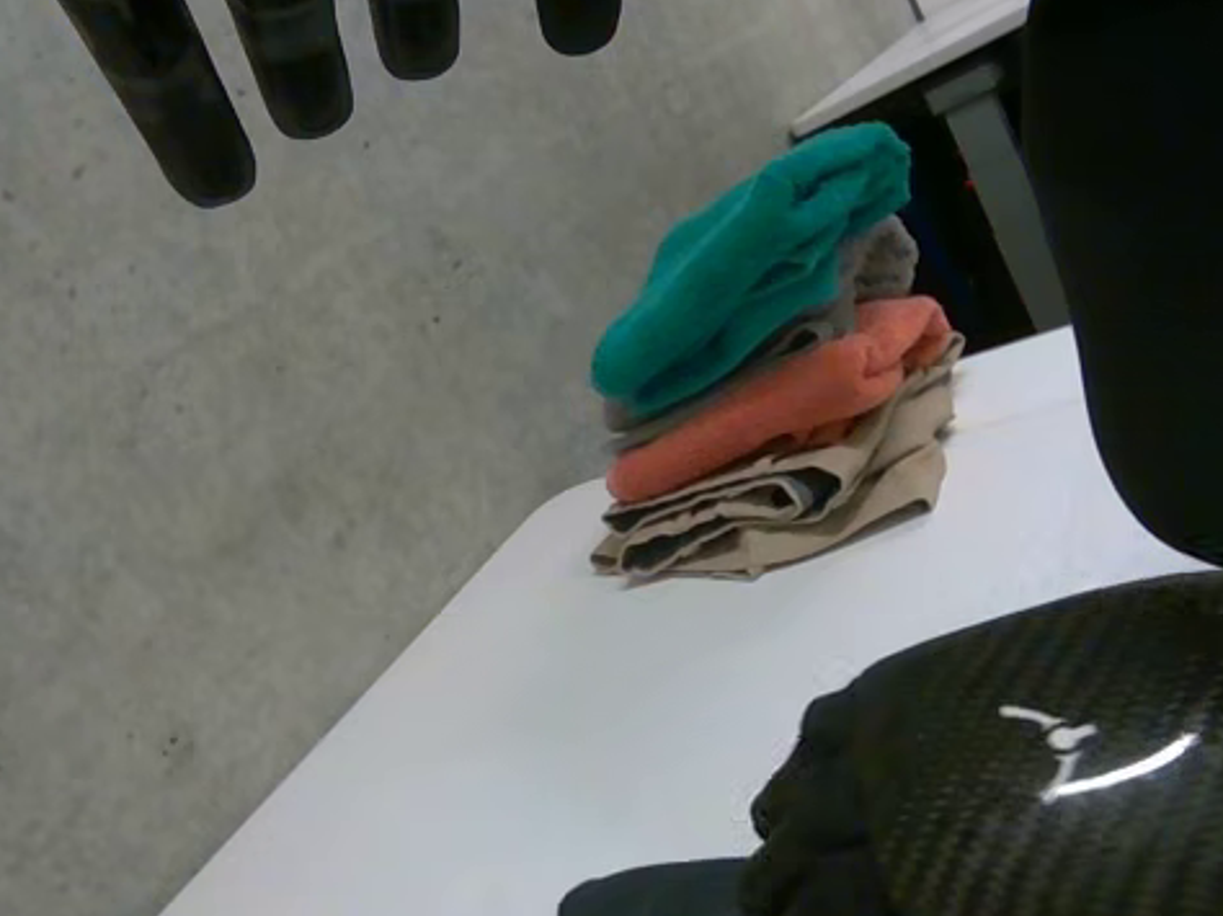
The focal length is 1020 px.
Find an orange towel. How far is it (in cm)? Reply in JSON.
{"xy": [808, 396], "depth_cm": 58.8}
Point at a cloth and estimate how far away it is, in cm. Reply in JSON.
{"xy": [741, 267], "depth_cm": 56.1}
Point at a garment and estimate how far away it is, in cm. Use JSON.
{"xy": [878, 259], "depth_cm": 66.7}
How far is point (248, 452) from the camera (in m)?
0.785
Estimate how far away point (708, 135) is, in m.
1.524
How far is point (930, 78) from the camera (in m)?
1.666
